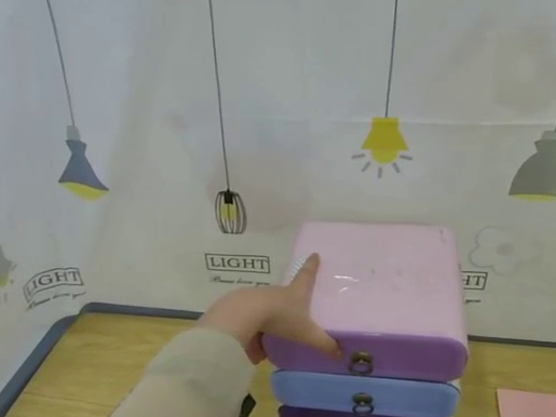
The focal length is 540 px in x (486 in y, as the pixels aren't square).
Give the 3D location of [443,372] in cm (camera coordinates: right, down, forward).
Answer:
(16.1, 17.8, 50.8)

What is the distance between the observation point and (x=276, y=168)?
0.670 m

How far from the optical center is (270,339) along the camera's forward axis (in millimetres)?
522

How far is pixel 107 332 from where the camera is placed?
81.6 centimetres

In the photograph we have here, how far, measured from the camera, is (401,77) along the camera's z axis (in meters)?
0.588

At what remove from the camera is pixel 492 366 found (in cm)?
71.2

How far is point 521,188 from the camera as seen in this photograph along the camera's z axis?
634 mm

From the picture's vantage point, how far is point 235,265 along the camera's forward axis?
0.763 metres

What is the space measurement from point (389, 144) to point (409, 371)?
285 millimetres

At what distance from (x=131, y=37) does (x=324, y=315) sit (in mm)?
380

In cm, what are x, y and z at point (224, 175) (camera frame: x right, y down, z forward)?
(-6.6, -4.5, 68.7)

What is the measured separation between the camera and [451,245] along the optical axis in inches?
23.32

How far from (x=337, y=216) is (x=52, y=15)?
399 millimetres

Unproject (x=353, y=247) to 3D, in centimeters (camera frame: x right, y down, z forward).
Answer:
(8.6, 5.0, 61.0)

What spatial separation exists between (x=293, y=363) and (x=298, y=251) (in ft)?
0.491

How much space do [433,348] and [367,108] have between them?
298mm

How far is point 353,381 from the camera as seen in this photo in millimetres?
548
